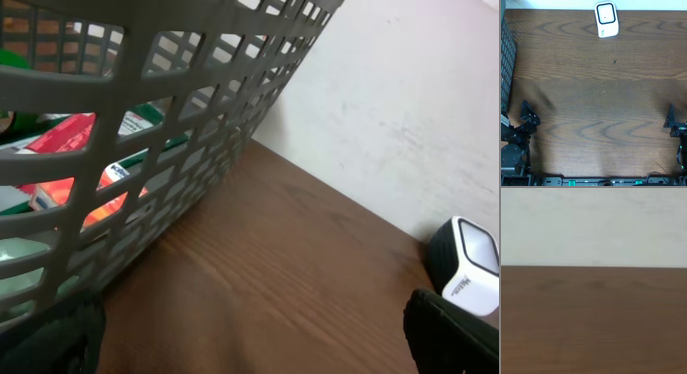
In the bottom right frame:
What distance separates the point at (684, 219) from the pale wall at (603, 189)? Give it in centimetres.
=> approximately 15.9 cm
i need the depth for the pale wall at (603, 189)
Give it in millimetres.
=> approximately 569 mm
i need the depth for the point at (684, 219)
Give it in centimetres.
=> approximately 60.9 cm
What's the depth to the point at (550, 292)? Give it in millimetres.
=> approximately 517 mm
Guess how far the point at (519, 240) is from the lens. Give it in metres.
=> approximately 0.587 m
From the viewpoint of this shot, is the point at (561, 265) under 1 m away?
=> yep
